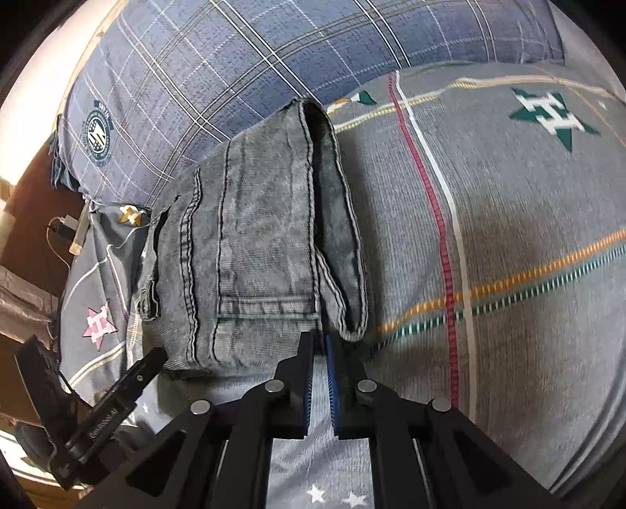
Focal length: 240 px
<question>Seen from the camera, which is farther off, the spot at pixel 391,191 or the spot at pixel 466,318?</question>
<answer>spot at pixel 391,191</answer>
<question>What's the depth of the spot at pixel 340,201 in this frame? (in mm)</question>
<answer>137</answer>
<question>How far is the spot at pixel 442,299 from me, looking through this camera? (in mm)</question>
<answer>119</answer>
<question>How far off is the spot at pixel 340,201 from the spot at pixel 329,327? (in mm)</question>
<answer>72</answer>
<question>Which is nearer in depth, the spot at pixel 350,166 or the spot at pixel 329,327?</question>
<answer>spot at pixel 329,327</answer>
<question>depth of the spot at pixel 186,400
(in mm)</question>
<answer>195</answer>
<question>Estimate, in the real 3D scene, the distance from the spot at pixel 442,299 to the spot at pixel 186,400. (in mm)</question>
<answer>245</answer>
